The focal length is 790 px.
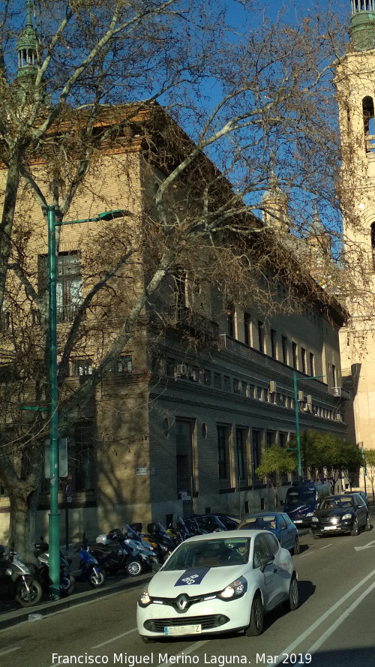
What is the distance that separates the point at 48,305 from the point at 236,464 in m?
26.1

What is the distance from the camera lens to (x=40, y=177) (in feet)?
78.4

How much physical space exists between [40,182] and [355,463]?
43950 millimetres

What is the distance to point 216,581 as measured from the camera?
393 inches

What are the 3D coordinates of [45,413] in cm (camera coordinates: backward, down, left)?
(-1880, 190, 340)

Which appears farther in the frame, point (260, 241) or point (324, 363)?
point (324, 363)

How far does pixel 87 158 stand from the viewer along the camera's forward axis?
18.1 meters

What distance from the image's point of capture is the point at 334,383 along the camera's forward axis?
76500 millimetres

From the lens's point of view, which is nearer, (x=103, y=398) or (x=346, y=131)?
(x=346, y=131)

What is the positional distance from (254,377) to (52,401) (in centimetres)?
3139

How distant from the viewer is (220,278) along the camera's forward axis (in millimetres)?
19078

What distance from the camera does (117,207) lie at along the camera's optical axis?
2759 cm

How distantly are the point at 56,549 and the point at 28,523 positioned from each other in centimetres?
177

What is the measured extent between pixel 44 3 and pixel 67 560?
12.4m

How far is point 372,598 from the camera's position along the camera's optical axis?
42.7ft

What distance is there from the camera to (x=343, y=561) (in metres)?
20.0

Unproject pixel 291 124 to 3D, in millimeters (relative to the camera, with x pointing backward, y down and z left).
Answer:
(-18547, -4921, -2451)

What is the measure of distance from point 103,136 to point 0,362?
19.8 feet

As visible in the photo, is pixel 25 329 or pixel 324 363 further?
pixel 324 363

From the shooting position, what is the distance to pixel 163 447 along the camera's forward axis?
31391 millimetres

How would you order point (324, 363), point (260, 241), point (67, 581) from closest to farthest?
point (67, 581) → point (260, 241) → point (324, 363)

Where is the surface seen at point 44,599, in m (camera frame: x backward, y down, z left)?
(-15.94, 5.38, 2.90)

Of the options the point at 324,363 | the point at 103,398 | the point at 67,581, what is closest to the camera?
the point at 67,581
